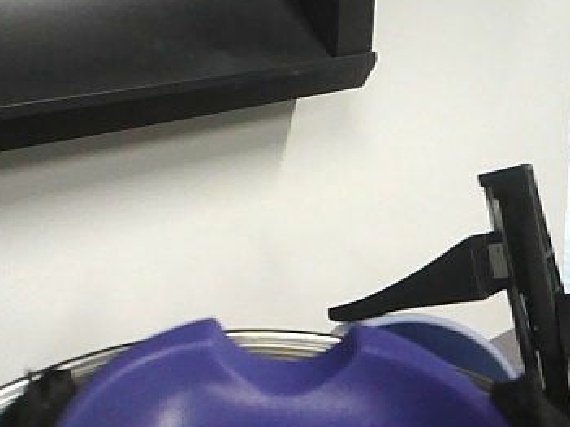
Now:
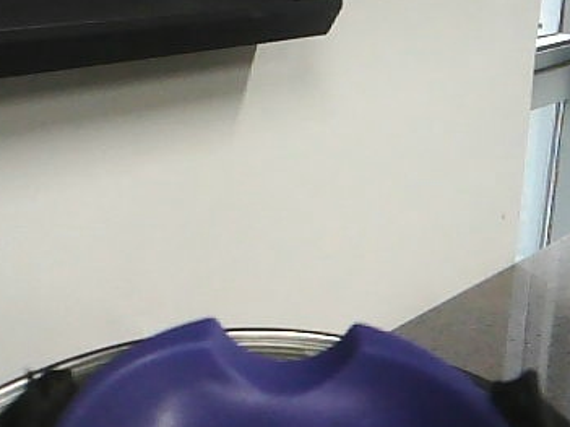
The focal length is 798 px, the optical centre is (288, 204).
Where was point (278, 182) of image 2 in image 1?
[320, 227]
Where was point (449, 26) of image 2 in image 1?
[484, 71]
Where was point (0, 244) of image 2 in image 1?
[60, 292]
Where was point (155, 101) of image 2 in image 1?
[201, 154]
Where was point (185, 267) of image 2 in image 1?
[233, 310]
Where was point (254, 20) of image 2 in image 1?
[292, 77]
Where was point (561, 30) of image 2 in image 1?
out of view
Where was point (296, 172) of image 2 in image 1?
[337, 217]
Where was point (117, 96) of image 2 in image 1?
[167, 151]
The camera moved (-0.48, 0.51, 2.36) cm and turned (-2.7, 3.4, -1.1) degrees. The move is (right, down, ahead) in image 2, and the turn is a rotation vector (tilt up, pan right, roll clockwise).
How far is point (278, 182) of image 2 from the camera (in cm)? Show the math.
Match in image 1: (320, 227)
Lens distortion: small
With the camera's turn undone = (320, 227) rotated by (2.7, -3.4, 1.1) degrees = (273, 190)
Parallax in y = 190 - 182 = 8 px, too small to triangulate
Estimated depth ~ 59.8 cm
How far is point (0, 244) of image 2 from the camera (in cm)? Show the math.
Match in image 1: (60, 292)
Lens distortion: small
With the camera's turn undone = (60, 292) rotated by (2.7, -3.4, 1.1) degrees = (8, 250)
Parallax in x = 8 - 0 = 8 px, too small to triangulate
Estimated depth ~ 45.2 cm
